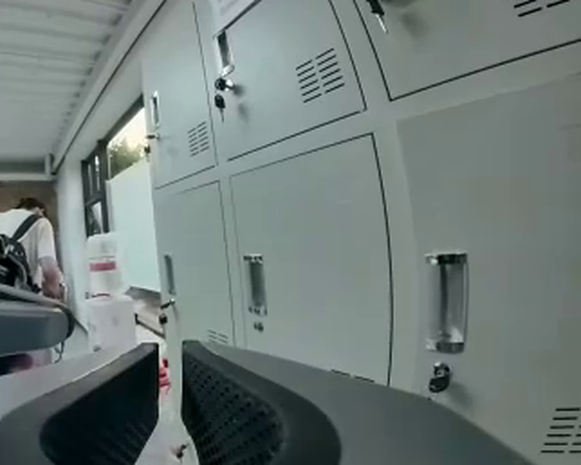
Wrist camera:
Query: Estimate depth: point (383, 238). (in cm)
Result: ~35.9 centimeters
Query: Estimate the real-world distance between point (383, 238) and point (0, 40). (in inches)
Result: ~101.4 inches
